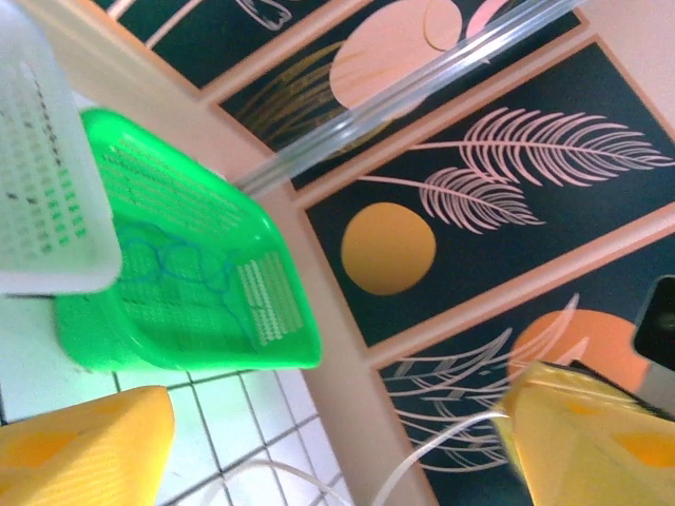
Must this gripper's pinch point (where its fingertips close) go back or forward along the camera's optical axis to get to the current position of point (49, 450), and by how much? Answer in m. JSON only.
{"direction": "back", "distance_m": 0.023}

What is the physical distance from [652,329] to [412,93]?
0.695 m

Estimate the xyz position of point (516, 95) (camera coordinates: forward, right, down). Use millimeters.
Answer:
(755, 330, -292)

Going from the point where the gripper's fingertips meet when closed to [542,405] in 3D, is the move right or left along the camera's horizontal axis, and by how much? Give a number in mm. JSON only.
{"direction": "right", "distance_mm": 40}

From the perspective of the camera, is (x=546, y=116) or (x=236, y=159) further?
(x=236, y=159)

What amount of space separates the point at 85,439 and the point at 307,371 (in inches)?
29.84

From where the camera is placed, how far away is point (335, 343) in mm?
799

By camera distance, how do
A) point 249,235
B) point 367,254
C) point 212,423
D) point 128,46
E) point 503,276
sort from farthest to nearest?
1. point 367,254
2. point 503,276
3. point 249,235
4. point 128,46
5. point 212,423

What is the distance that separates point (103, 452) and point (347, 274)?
74.9 cm

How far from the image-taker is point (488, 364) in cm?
71.0

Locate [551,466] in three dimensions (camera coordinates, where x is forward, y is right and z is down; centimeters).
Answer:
(8.0, 4.2, 4.1)

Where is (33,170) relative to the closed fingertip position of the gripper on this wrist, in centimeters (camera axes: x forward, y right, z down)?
(22.3, -23.3, -10.0)

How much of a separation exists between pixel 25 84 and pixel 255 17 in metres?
0.314

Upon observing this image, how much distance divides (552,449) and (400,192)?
74.6 centimetres

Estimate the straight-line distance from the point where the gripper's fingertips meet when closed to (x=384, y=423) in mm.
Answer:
712

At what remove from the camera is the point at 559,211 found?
706 millimetres

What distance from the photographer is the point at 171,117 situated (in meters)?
0.644

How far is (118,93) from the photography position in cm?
56.3

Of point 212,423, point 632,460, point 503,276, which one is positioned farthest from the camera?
point 503,276

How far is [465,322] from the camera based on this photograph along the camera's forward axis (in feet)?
2.402

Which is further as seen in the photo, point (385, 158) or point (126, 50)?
point (385, 158)

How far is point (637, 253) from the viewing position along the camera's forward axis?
0.659 m

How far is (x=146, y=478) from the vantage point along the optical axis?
0.083 meters

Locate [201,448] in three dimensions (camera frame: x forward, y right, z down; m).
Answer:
(0.435, -0.140, 0.203)

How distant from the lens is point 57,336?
1.141 feet

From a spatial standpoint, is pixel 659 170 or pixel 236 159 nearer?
pixel 659 170

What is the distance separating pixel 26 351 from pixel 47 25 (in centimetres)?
35.5
